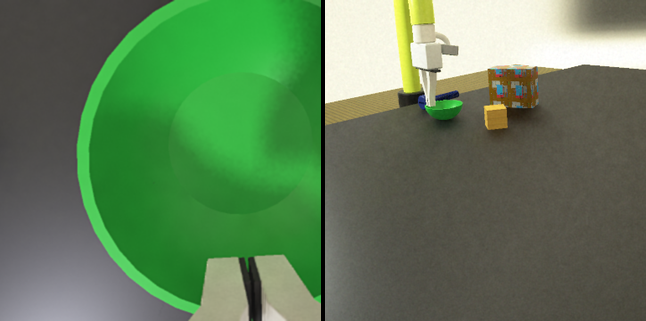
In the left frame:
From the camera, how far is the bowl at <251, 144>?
Roughly 139 mm.

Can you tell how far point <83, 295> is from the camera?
Roughly 159 mm.

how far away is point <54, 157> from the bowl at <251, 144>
Roughly 65 mm.

